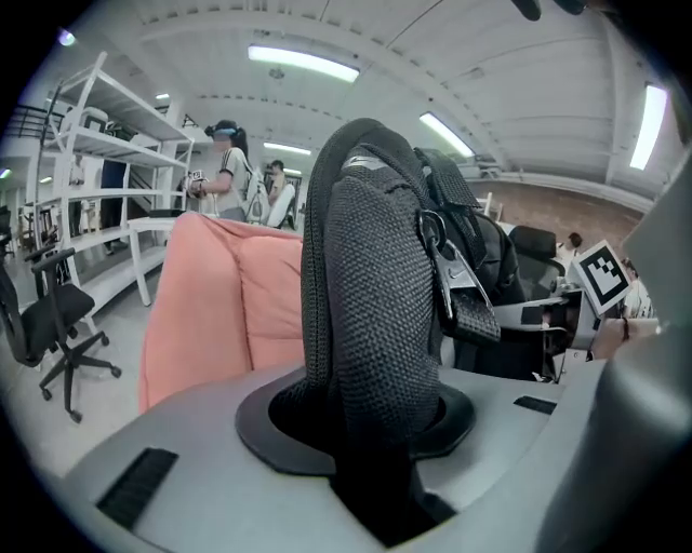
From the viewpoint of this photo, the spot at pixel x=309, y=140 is 12.0 feet away.
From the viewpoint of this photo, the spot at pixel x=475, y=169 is 8.6 feet away.
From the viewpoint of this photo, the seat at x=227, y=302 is 0.8 feet away.
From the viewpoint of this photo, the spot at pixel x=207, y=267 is 0.8 feet away.
